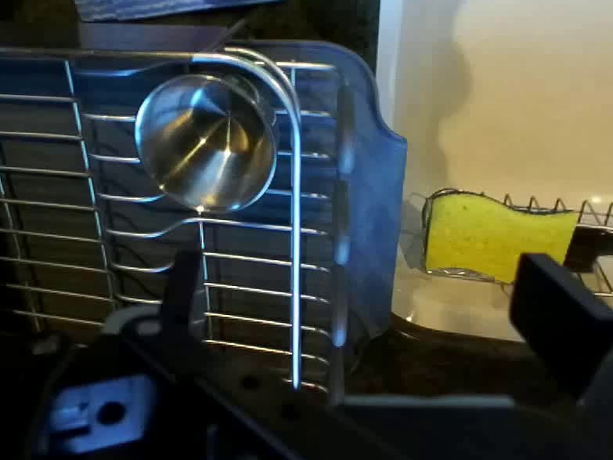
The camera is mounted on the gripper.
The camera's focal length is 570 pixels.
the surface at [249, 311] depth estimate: 0.499 m
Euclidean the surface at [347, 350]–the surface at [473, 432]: 0.403 m
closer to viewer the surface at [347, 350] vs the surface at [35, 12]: the surface at [347, 350]
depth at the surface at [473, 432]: 0.094 m
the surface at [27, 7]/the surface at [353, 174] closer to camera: the surface at [353, 174]
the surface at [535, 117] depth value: 0.630 m
